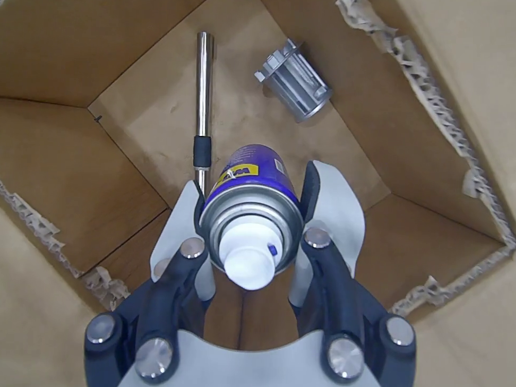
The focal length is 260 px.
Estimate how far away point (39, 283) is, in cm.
14.7
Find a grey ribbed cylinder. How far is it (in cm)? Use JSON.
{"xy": [295, 87], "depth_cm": 24.1}
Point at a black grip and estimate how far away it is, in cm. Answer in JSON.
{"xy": [202, 152], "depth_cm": 27.1}
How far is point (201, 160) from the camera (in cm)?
27.2
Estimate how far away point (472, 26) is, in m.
0.117
